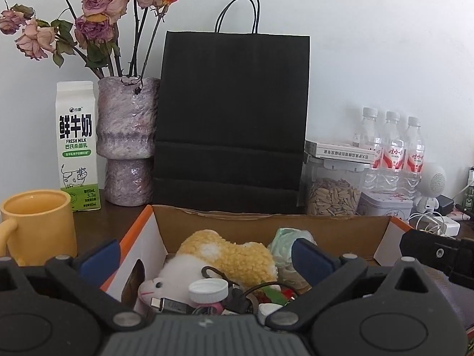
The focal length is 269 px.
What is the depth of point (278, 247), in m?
0.273
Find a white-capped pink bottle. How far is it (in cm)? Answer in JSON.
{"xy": [208, 290], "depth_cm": 18.2}
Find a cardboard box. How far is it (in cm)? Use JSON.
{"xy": [265, 225], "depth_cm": 30.6}
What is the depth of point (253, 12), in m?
0.480
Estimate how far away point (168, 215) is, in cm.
31.3
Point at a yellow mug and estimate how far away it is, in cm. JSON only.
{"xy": [35, 225], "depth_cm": 24.4}
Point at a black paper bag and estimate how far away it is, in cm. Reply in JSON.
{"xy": [233, 122], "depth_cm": 43.8}
